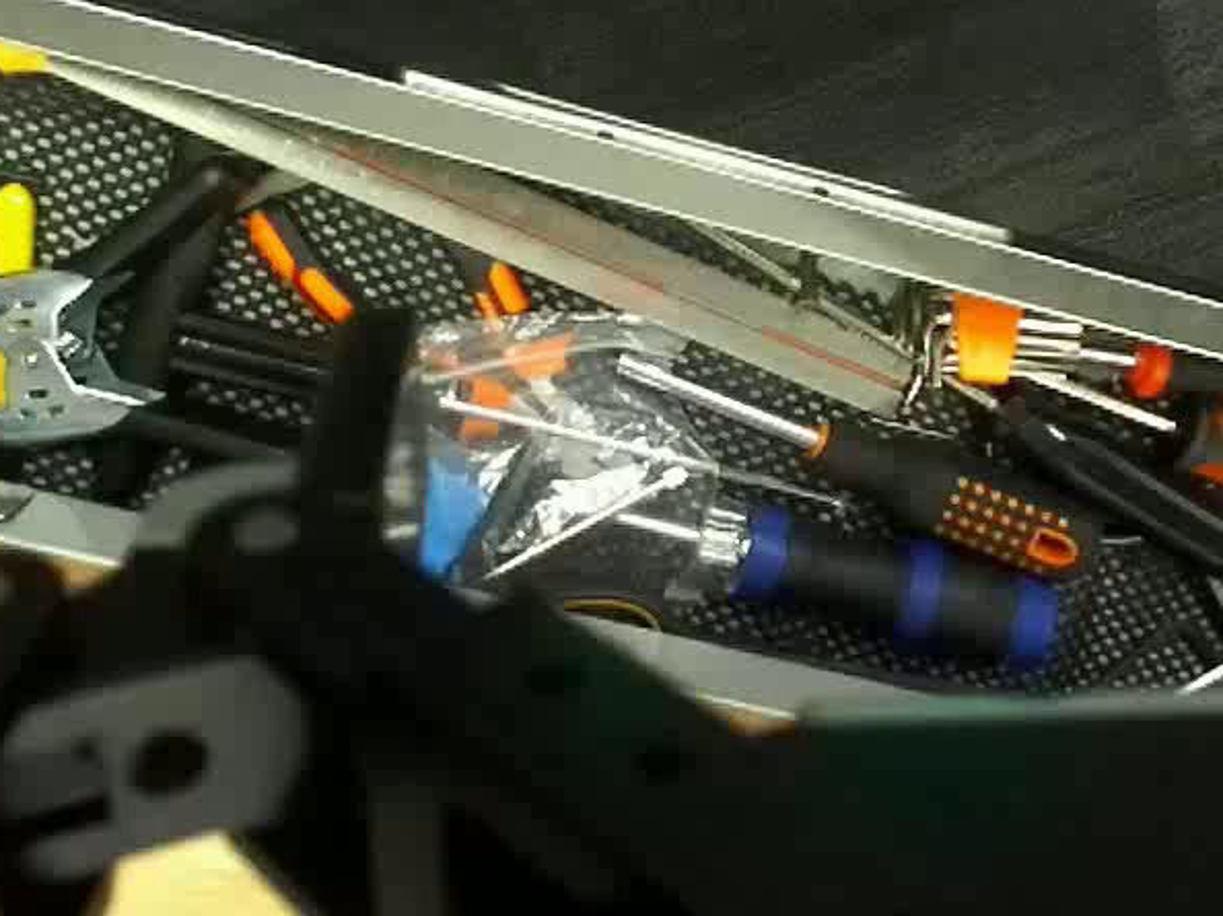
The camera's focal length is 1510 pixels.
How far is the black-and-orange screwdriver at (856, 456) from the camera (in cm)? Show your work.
Real size ~ 18.4 cm
Endpoints: (621, 362), (1091, 550)
Size in pixels = sqrt((1091 - 621)**2 + (550 - 362)**2) = 506 px
Distance from the camera = focal length * real size / size in pixels = 1510 * 18.4 / 506 = 54.9 cm
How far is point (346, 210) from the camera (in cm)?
53.2
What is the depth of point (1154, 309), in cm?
51.1
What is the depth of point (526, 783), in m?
0.080
